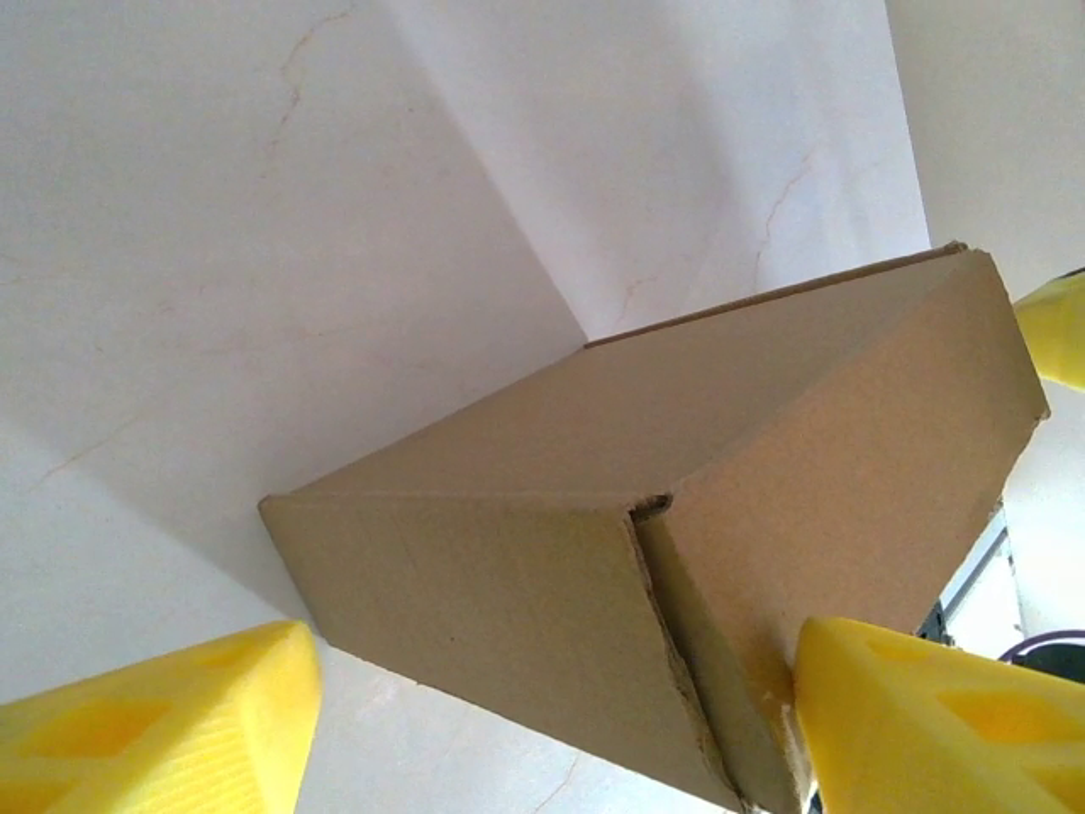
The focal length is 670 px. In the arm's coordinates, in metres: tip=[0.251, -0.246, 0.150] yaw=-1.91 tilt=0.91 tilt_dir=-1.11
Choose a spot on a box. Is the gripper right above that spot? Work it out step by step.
Box: pixel (597, 555)
Spot straight below the gripper: (247, 582)
Error right in the image ≈ 0.004 m
Error up in the image ≈ 0.014 m
Image right, in the arm's axes = (cos(yaw), sin(yaw)) = (cos(-1.91), sin(-1.91)) = (-0.333, -0.943)
Image up, in the arm's axes = (-sin(yaw), cos(yaw)) = (0.943, -0.333)
Move = error right × image right + error up × image up = 0.004 × (-0.333, -0.943) + 0.014 × (0.943, -0.333) = (0.012, -0.008) m
Target = tip + move = (0.251, -0.246) + (0.012, -0.008) = (0.263, -0.254) m
Length of the move = √(0.012² + (-0.008)²) = 0.014 m
Lined up (within 0.02 m)? 0.014 < 0.02, so yes
